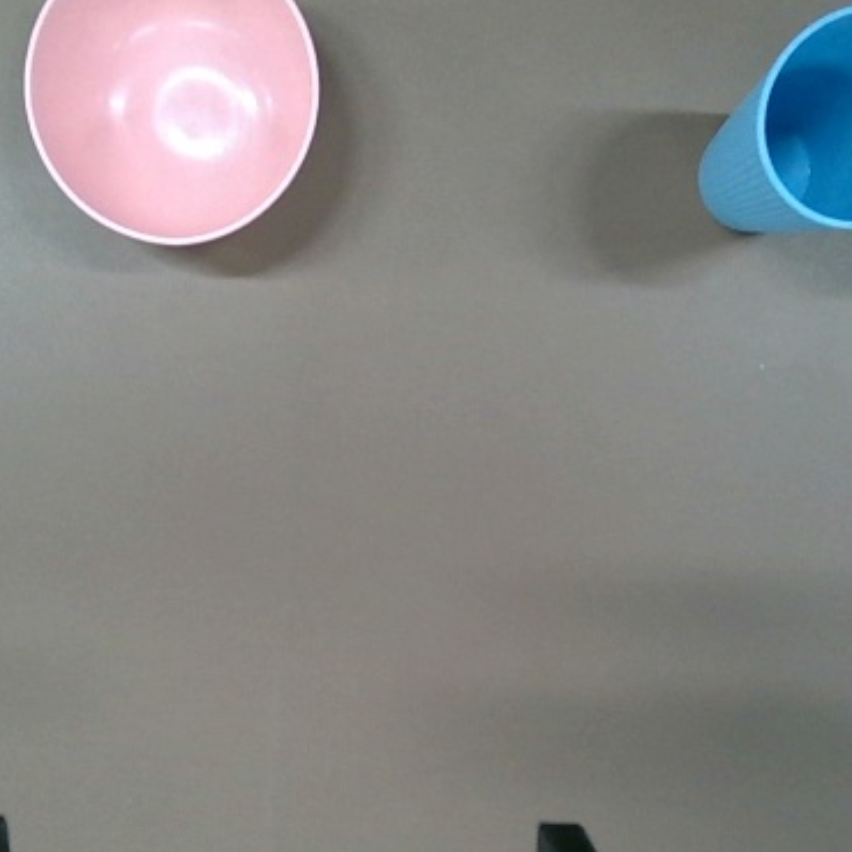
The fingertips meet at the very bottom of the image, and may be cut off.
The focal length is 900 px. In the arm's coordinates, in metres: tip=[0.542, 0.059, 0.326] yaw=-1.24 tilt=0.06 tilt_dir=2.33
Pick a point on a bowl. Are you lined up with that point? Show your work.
Bowl: pixel (174, 72)
Spot straight below the gripper: (347, 540)
Error right in the picture ≈ -0.084 m
Error up in the picture ≈ 0.240 m
Picture right, in the arm's axes = (cos(yaw), sin(yaw)) = (cos(-1.24), sin(-1.24)) = (0.325, -0.946)
Picture up, in the arm's axes = (-sin(yaw), cos(yaw)) = (0.946, 0.325)
Move = error right · picture right + error up · picture up = -0.084 · (0.325, -0.946) + 0.240 · (0.946, 0.325) = (0.200, 0.157) m
Target = tip + move = (0.542, 0.059) + (0.200, 0.157) = (0.742, 0.216) m
Length of the move = √(0.200² + 0.157²) = 0.254 m
Lined up (within 0.02 m)? 0.254 ≥ 0.02, so no
